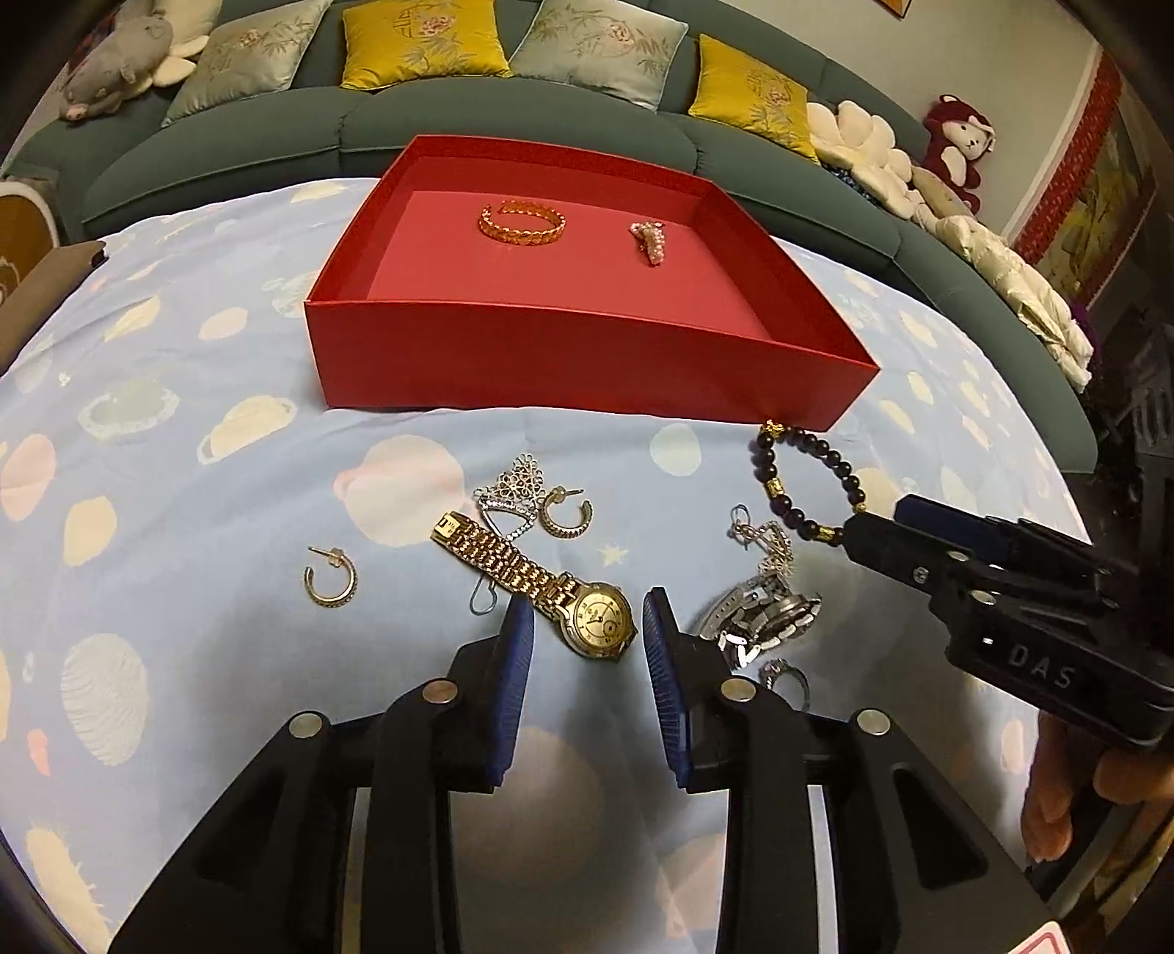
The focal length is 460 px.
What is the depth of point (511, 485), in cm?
15.3
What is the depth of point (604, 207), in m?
0.310
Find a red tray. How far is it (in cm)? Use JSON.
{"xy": [422, 312], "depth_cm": 12.4}
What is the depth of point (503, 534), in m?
0.143
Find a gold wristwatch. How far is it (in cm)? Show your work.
Pixel: (593, 614)
Edge pixels: (461, 513), (627, 644)
Apparent size = sqrt((627 - 461)**2 + (644 - 513)**2) = 211 px
True size ~ 6.5 cm
Distance = focal length * true size / apparent size = 460 * 6.5 / 211 = 14.2 cm
